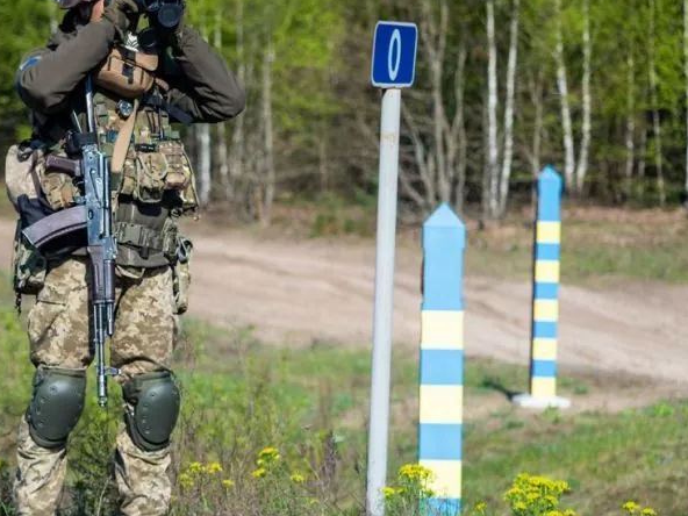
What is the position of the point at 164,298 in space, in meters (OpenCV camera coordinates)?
(-0.65, 0.14, 5.27)

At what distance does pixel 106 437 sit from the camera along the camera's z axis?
6.57 metres

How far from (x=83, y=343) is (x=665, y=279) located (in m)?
15.4

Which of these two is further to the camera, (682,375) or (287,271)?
(287,271)

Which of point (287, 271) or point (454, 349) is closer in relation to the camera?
point (454, 349)

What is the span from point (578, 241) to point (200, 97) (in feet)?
65.5

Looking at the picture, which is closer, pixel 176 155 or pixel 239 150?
pixel 176 155

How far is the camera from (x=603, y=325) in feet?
51.8

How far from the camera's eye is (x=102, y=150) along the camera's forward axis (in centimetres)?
515

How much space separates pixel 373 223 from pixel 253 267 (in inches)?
266

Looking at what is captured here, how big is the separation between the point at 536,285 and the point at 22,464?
634 cm

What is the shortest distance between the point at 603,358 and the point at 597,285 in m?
5.58

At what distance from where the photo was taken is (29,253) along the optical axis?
16.9ft

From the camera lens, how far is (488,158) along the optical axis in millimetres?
29276

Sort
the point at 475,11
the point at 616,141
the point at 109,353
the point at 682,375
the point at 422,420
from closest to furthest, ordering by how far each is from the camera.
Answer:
the point at 109,353 → the point at 422,420 → the point at 682,375 → the point at 475,11 → the point at 616,141

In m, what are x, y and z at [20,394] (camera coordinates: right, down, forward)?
(-1.99, 0.84, 8.96)

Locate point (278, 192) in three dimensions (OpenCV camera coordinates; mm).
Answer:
(-1625, -1626, 36317)

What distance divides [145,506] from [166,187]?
1.14m

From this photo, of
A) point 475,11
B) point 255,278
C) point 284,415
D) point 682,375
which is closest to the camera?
point 284,415

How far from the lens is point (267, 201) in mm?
30426

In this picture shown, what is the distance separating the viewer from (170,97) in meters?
5.39

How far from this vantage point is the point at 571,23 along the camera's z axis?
30.1 m

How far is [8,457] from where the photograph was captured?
822 cm
